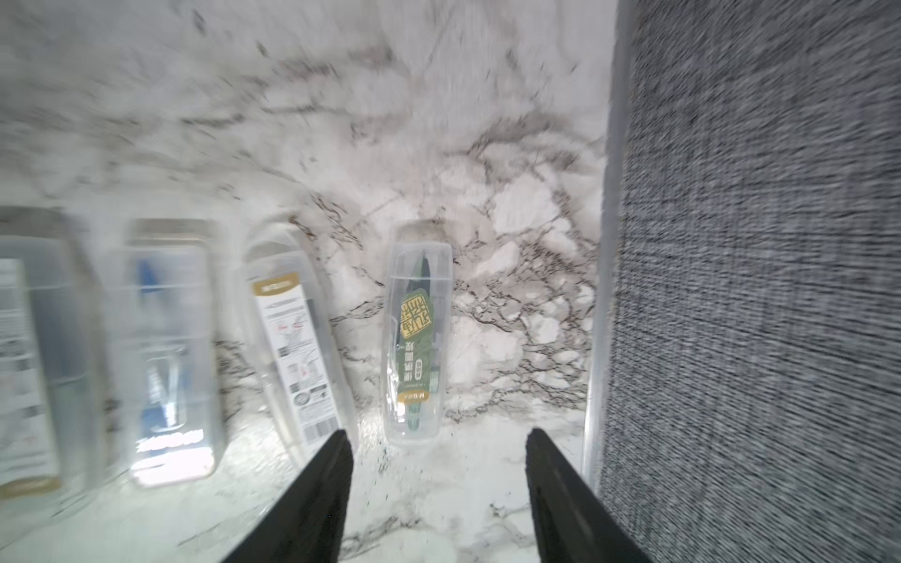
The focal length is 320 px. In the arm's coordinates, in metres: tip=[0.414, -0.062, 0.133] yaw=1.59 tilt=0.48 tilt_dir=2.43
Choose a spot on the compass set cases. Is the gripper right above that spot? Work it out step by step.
Compass set cases: pixel (420, 341)
Spot straight below the gripper: (382, 335)
Error right in the picture ≈ 0.026 m
Error up in the picture ≈ -0.006 m
Picture right, in the arm's axes = (cos(yaw), sin(yaw)) = (cos(1.59), sin(1.59)) = (-0.019, 1.000)
Picture up, in the arm's axes = (-sin(yaw), cos(yaw)) = (-1.000, -0.019)
Move = error right * picture right + error up * picture up = 0.026 * (-0.019, 1.000) + (-0.006) * (-1.000, -0.019) = (0.006, 0.026) m
Target = tip + move = (0.414, -0.062) + (0.006, 0.026) = (0.420, -0.036) m
Length of the move = sqrt(0.006^2 + 0.026^2) = 0.027 m
Lined up (within 0.02 m)? 0.027 >= 0.02, so no
